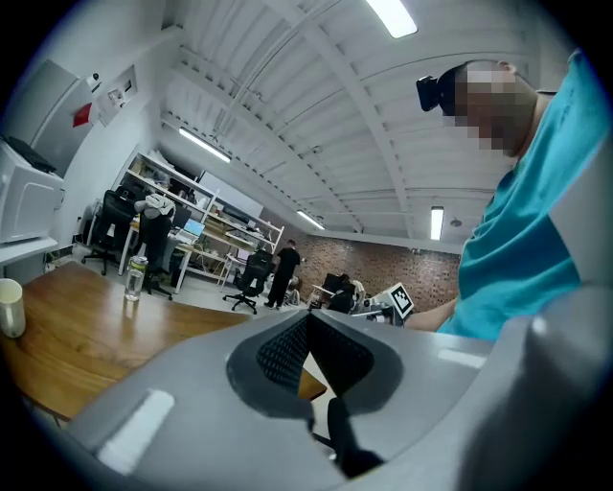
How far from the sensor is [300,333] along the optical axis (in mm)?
87

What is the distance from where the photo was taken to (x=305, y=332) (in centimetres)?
9.3

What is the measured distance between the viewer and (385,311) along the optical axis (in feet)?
0.989

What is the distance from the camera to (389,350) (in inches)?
2.04

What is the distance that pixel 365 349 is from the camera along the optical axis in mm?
57

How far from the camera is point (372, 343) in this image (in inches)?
2.30

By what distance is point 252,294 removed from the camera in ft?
7.182

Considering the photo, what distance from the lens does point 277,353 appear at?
2.55 inches
